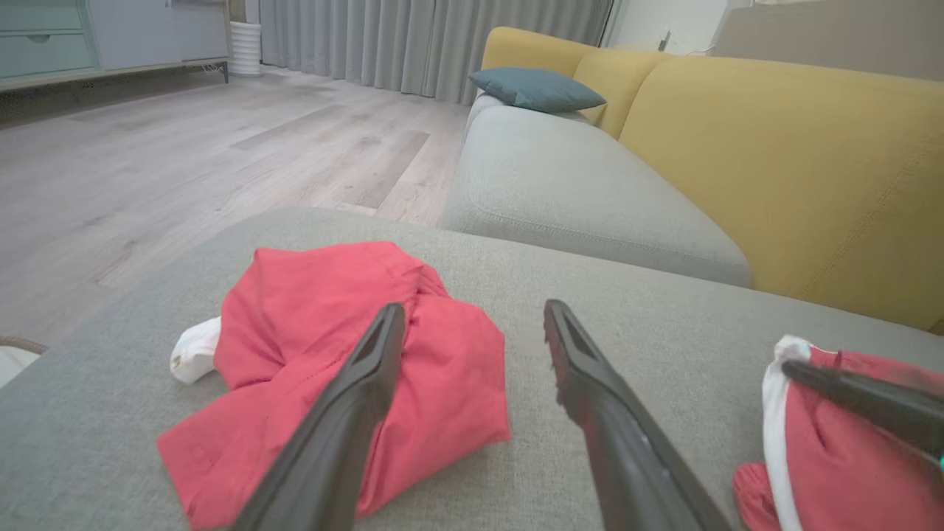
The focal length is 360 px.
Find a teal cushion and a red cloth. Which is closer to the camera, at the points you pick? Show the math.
Teal cushion: at (542, 91), depth: about 152.1 cm
Red cloth: at (306, 299), depth: about 20.3 cm
Depths: 20.3 < 152.1
Closer: red cloth
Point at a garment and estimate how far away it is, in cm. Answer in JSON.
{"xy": [844, 480], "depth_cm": 15.5}
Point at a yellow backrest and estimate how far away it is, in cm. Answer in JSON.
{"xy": [798, 146], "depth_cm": 63.2}
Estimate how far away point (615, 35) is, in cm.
271.4
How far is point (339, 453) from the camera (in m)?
0.062
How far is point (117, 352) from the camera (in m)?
0.221
